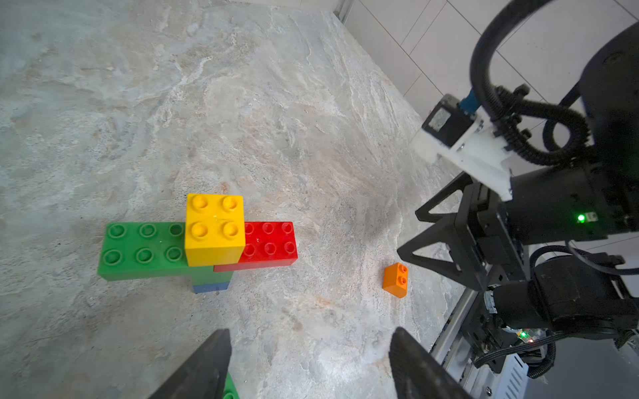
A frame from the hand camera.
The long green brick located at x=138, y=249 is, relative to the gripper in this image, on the left.
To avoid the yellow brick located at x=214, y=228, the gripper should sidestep right.
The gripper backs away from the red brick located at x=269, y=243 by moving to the right.
